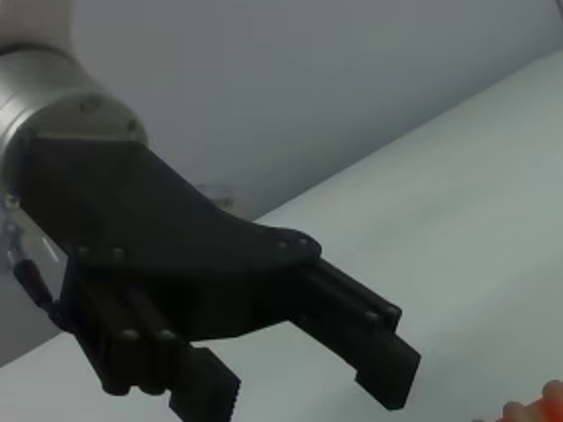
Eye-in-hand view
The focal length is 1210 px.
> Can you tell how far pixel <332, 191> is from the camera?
92.1 cm
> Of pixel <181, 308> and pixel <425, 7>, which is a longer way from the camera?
pixel <425, 7>
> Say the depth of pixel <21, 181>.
42.9 cm
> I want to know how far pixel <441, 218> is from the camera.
75.6 cm
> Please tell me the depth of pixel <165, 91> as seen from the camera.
94.8 cm
